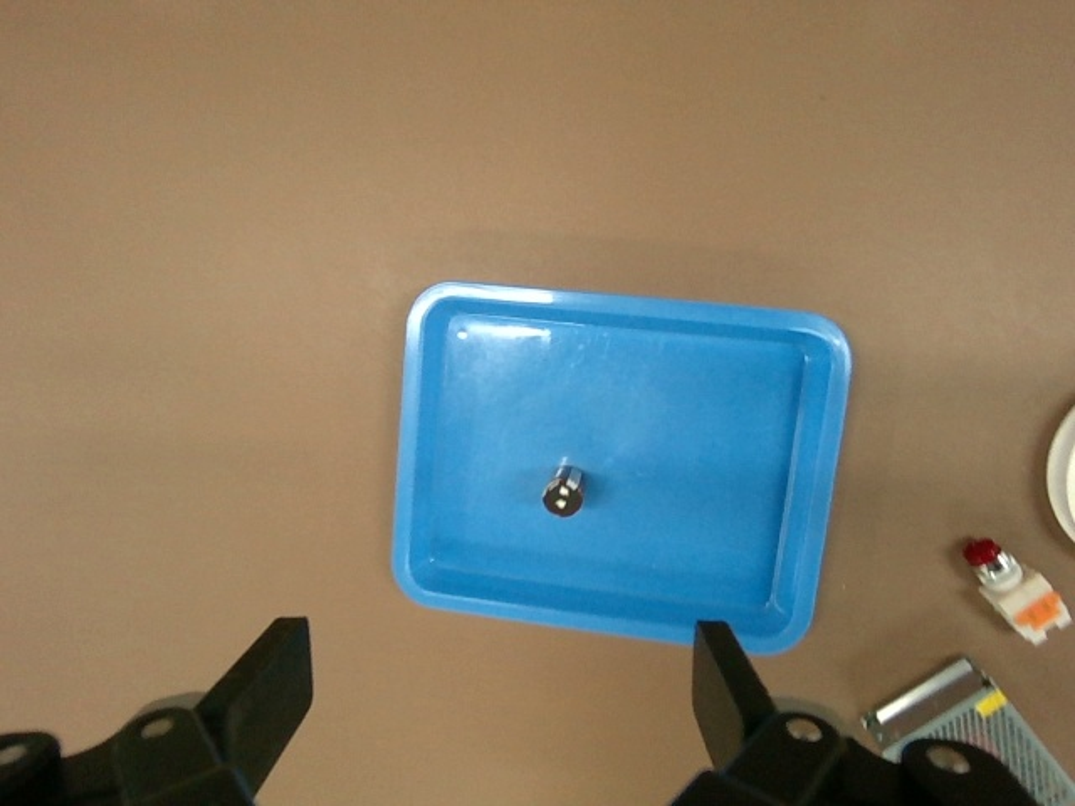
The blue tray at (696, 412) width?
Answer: Around 33.4 centimetres across.
